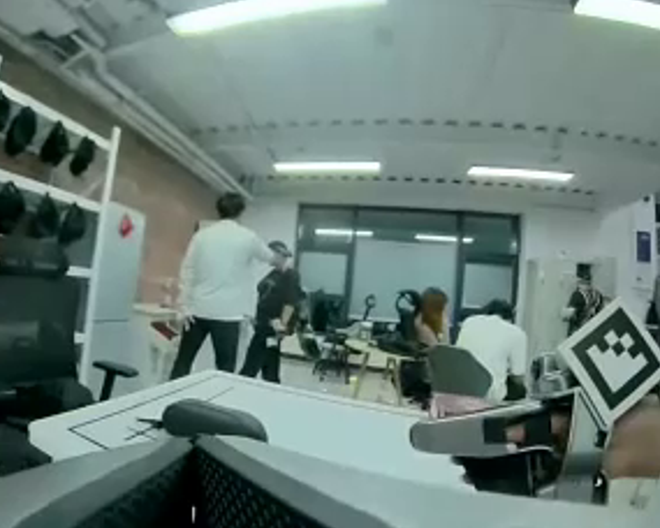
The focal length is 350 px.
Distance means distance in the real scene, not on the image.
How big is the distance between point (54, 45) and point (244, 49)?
1.496 metres

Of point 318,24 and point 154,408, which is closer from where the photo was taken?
point 154,408

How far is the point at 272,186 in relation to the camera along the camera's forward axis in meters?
5.765

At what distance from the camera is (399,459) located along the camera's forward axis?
0.552 metres

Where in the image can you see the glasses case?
(218, 422)

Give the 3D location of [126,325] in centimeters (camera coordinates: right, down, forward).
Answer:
(-146.3, 47.5, 224.2)

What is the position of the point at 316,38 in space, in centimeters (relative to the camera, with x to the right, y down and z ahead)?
(-0.2, -169.9, 244.8)

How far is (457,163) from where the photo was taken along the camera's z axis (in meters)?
4.758

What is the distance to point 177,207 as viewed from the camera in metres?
4.074

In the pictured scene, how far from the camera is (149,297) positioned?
3.554 m

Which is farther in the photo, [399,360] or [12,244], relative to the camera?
[399,360]

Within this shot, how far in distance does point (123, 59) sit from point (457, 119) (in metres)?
3.304

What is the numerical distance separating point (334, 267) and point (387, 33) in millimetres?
3739

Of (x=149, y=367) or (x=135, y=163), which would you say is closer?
(x=149, y=367)

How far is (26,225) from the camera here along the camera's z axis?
1.292 metres

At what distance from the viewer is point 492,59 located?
2.626 meters

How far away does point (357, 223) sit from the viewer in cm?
577.5

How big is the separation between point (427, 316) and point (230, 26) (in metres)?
2.661
